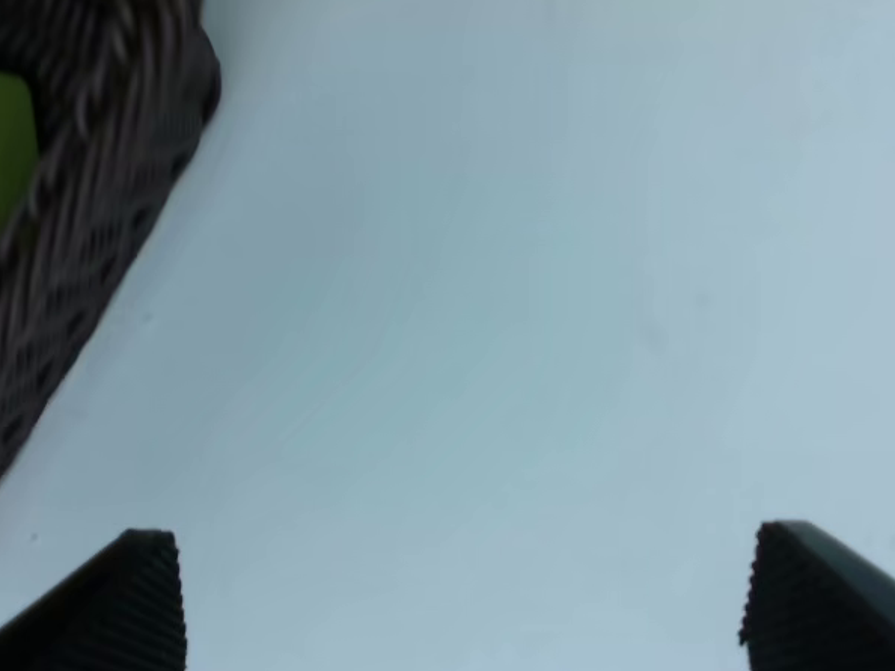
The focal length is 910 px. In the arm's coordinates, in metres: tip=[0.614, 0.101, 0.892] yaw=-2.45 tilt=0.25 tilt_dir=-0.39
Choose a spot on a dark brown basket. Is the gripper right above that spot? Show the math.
Dark brown basket: pixel (29, 14)
Where the gripper would land: (504, 335)
Offset right in the image ≈ -0.139 m
Offset up in the image ≈ 0.096 m
Image right, in the arm's axes = (cos(yaw), sin(yaw)) = (cos(-2.45), sin(-2.45)) = (-0.770, -0.638)
Image up, in the arm's axes = (-sin(yaw), cos(yaw)) = (0.638, -0.770)
Move = offset right × image right + offset up × image up = -0.139 × (-0.770, -0.638) + 0.096 × (0.638, -0.770) = (0.168, 0.015) m
Goal = tip + move = (0.614, 0.101) + (0.168, 0.015) = (0.782, 0.116) m
Distance to move = √(0.168² + 0.015²) = 0.169 m
Lined up (within 0.02 m)? 0.169 ≥ 0.02, so no
